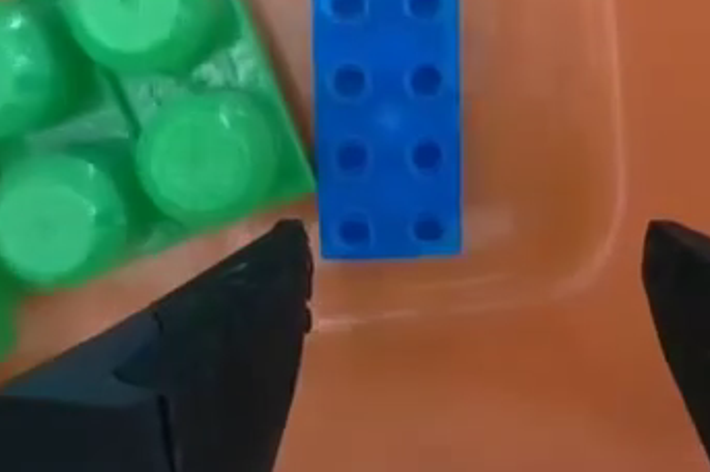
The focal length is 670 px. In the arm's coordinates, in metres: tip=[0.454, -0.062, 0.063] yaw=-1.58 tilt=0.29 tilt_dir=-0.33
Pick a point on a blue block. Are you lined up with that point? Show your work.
Blue block: pixel (386, 112)
Spot straight below the gripper: (466, 236)
Gap right in the picture ~ -0.015 m
Gap up in the picture ~ 0.024 m
Picture right, in the arm's axes = (cos(yaw), sin(yaw)) = (cos(-1.58), sin(-1.58)) = (-0.009, -1.000)
Picture up, in the arm's axes = (-sin(yaw), cos(yaw)) = (1.000, -0.009)
Move = gap right * picture right + gap up * picture up = -0.015 * (-0.009, -1.000) + 0.024 * (1.000, -0.009) = (0.024, 0.015) m
Goal = tip + move = (0.454, -0.062) + (0.024, 0.015) = (0.478, -0.047) m
Distance to move = sqrt(0.024**2 + 0.015**2) = 0.028 m
Lined up (within 0.02 m)? 0.028 >= 0.02, so no
